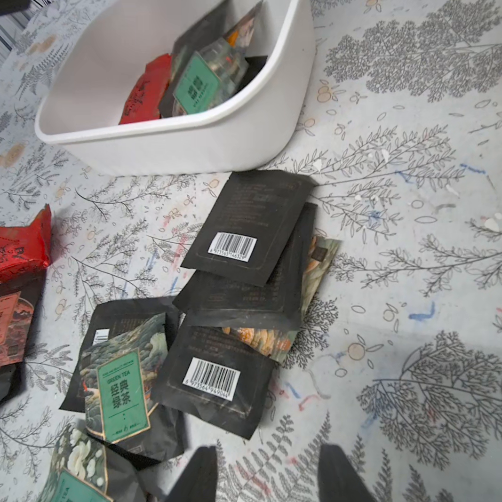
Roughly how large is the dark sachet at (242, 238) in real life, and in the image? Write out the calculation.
True span ~ 8.4 cm
Edge pixels: (222, 276), (279, 170)
Span in pixels = sqrt((279 - 222)**2 + (276 - 170)**2) = 120 px
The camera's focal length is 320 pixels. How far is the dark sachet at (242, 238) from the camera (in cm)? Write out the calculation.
Depth = focal length * true span / span in pixels = 320 * 8.4 / 120 = 22.4 cm
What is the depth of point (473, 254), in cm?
17.0
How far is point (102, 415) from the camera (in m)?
0.216
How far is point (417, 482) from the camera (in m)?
0.145
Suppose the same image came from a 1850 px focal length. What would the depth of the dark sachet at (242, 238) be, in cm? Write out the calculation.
Depth = focal length * true span / span in pixels = 1850 * 8.4 / 120 = 129.5 cm
